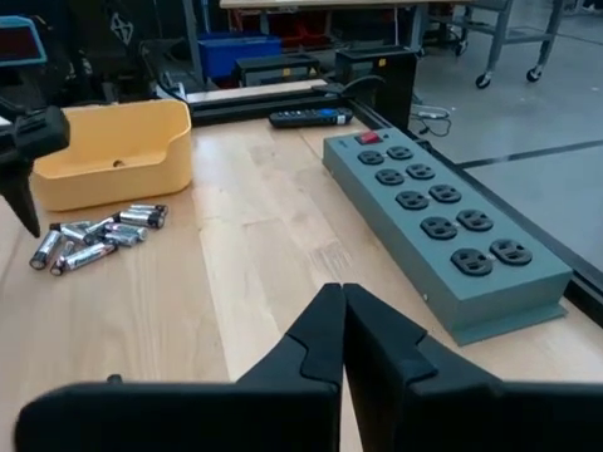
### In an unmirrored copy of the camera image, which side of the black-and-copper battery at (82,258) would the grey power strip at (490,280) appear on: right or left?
Right.

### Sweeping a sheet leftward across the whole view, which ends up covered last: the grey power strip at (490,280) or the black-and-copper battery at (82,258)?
The black-and-copper battery.

